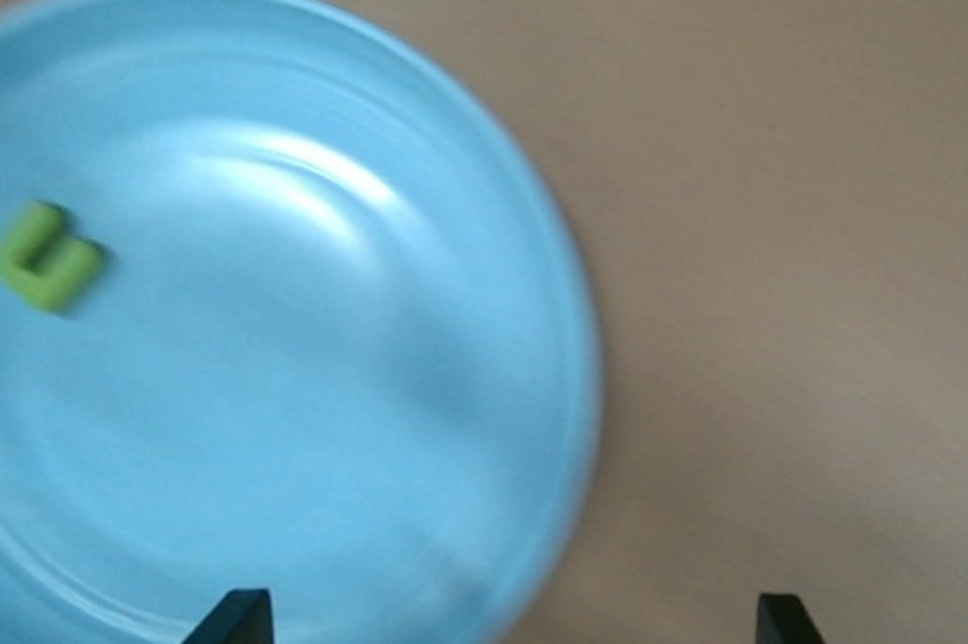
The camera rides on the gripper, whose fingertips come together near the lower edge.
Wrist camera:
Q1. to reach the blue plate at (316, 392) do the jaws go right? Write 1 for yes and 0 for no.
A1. 0

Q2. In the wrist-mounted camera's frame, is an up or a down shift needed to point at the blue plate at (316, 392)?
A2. Up

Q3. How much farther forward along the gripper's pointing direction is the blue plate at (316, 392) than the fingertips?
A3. 2.7 inches

